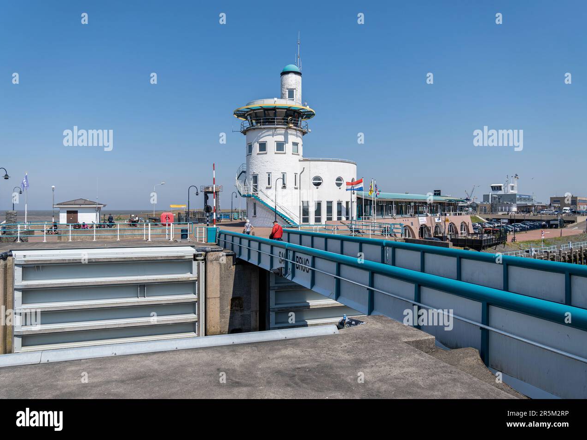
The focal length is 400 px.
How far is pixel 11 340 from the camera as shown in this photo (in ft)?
53.4

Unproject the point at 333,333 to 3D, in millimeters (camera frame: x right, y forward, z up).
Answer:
(780, 7776, -2219)

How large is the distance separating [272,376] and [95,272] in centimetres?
1503

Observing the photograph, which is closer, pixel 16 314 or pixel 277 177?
pixel 16 314

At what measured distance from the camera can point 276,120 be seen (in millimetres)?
41494

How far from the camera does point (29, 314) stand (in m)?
16.6

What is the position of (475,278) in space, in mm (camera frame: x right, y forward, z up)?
(4701, 10303, -1512)

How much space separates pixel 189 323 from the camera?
19.1 meters

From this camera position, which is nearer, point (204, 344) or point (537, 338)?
point (537, 338)

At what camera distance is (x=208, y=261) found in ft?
64.8

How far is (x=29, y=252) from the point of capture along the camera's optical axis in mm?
17935

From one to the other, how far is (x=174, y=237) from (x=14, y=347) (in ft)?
57.2

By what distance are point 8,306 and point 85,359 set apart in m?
13.2

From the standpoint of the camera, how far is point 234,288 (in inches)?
798

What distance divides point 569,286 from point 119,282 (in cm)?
1667

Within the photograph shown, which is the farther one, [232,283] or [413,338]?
[232,283]

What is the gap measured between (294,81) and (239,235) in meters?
28.0

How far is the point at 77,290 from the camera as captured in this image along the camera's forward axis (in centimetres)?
1749

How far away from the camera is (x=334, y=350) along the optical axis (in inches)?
266

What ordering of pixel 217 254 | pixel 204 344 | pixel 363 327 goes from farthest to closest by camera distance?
1. pixel 217 254
2. pixel 363 327
3. pixel 204 344

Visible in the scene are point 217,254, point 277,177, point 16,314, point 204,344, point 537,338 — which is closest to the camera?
point 537,338

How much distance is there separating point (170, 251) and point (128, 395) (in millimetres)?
15401

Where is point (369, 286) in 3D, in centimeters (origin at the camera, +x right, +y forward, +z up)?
(178, 929, -154)
